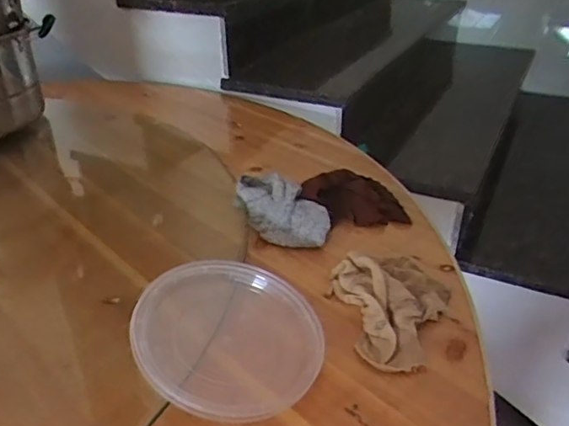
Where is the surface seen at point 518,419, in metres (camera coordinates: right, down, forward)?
(0.539, 0.476, 1.209)

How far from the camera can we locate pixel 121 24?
1.252m

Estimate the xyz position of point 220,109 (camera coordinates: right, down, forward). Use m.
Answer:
(-0.131, -0.212, 1.076)

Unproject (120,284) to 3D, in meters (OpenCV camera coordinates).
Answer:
(-0.182, 0.079, 0.586)

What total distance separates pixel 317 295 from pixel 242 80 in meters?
0.689

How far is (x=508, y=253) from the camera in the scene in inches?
44.27

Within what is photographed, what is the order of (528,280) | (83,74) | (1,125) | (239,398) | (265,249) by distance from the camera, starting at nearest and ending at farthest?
1. (239,398)
2. (265,249)
3. (1,125)
4. (528,280)
5. (83,74)

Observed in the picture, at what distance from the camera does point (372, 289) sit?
1.754 ft

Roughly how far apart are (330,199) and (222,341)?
279 millimetres

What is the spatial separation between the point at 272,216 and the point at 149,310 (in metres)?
0.227

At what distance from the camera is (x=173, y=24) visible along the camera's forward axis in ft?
3.567

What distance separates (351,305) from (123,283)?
0.254 metres

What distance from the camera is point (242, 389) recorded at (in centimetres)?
45.3

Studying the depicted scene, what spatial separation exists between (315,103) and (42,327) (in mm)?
713

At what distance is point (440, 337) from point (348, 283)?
10.7 centimetres

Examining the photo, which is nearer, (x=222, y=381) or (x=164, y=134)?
(x=222, y=381)

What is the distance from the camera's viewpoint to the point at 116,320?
54.6 centimetres

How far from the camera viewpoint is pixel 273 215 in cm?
65.9

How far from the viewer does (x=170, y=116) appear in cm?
105.3

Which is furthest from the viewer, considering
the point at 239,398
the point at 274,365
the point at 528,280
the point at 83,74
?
the point at 83,74

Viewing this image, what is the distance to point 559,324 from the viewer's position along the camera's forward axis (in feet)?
3.495

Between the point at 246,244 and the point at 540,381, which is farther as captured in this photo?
the point at 540,381

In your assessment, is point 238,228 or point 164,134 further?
point 164,134
